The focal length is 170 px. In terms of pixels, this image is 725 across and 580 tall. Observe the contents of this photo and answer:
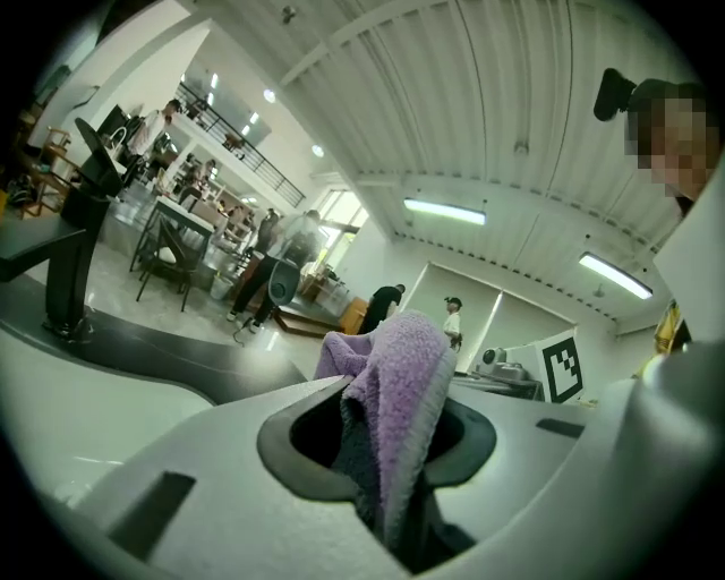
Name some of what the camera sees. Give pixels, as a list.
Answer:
- purple cloth (397,390)

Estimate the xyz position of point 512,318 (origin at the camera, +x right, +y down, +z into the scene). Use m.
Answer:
(2.857, 0.568, 2.799)

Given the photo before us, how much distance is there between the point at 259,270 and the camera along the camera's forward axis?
5.569 ft

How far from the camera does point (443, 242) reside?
354.4cm

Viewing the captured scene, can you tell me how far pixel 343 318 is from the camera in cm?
383.2

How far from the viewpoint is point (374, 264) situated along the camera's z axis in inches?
170.58

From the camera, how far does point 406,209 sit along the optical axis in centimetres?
315.1

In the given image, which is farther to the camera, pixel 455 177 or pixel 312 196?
pixel 312 196

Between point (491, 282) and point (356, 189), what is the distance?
3.217 m

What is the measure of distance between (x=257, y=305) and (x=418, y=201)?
2724 millimetres

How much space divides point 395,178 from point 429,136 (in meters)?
0.838

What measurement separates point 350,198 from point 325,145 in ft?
9.273

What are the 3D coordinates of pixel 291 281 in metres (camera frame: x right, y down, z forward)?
(-0.796, -0.092, 1.695)

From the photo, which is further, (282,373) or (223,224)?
(223,224)

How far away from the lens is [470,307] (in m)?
3.244

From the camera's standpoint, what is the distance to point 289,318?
2545mm

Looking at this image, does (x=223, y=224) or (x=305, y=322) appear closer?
(x=223, y=224)

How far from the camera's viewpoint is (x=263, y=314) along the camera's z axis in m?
1.783
